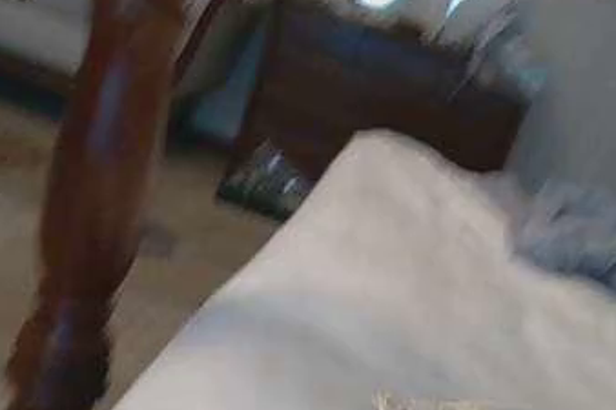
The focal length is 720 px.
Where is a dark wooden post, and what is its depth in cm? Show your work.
Position in the image: (110, 137)
Edges: (46, 208), (137, 228)
Apparent size = √((137 − 46)² + (228 − 208)²) = 93 px
Physical size ≈ 8.2 cm
Depth = focal length × physical size / apparent size = 720 × 8.2 / 93 = 63.5 cm
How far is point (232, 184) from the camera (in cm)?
303.9
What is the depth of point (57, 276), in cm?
68.0
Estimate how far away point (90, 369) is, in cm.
72.3
